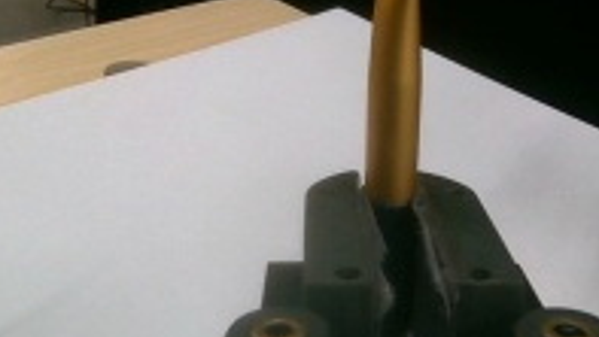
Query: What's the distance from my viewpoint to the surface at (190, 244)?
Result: 33.2 centimetres
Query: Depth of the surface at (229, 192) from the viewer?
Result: 37.7 centimetres
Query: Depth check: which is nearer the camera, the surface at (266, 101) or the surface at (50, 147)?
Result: the surface at (50, 147)
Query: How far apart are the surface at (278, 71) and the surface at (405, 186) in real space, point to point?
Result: 43.0 centimetres
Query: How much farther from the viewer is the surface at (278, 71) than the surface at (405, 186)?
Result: 42.1 centimetres
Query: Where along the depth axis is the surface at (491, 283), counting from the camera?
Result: 7.6 centimetres
